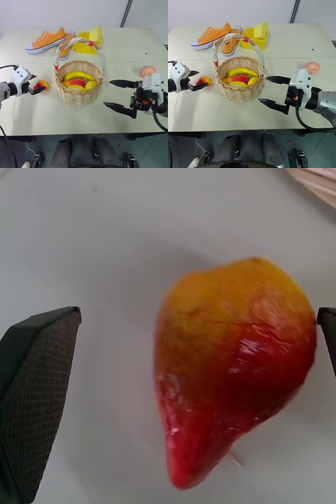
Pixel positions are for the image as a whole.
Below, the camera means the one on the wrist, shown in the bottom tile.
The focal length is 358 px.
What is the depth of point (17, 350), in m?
0.070
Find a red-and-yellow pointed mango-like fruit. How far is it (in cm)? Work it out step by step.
Location: (229, 360)
Edge pixels: (154, 383), (313, 358)
Span in the image = √((313 - 154)² + (383 - 358)²) = 161 px
True span ≈ 4.2 cm
Distance = focal length · true span / span in the image = 358 · 4.2 / 161 = 9.3 cm
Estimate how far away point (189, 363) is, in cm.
9.1
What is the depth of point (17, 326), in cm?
7.9
